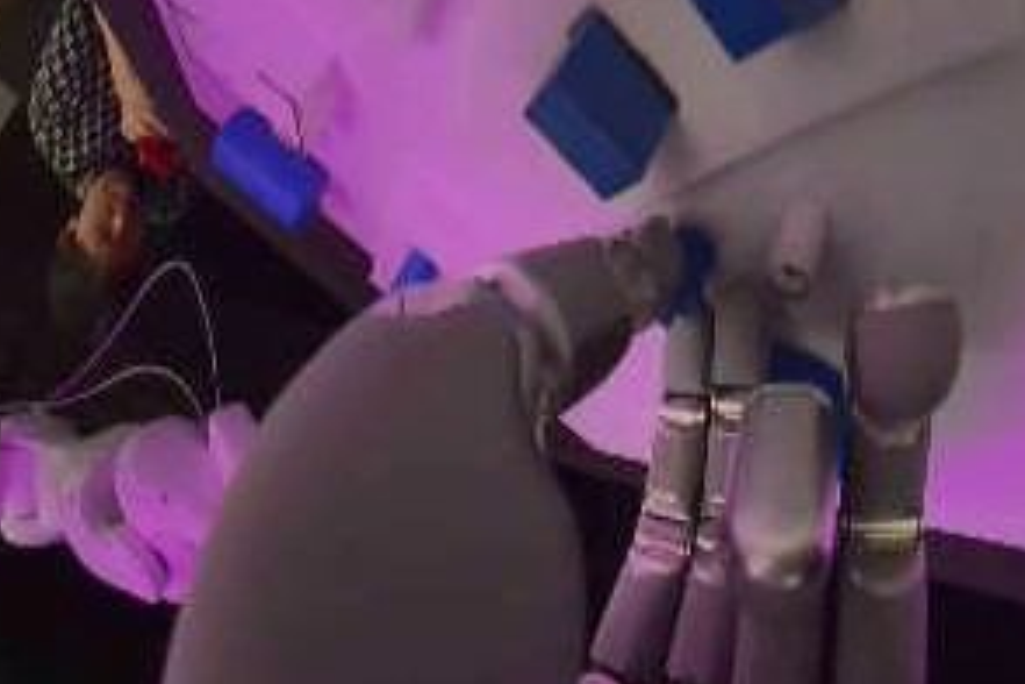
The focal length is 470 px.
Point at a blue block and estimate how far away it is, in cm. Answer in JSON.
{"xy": [601, 102], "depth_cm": 7.3}
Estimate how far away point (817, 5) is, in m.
0.05
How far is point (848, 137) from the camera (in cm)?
6.9
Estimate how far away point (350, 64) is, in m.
0.13
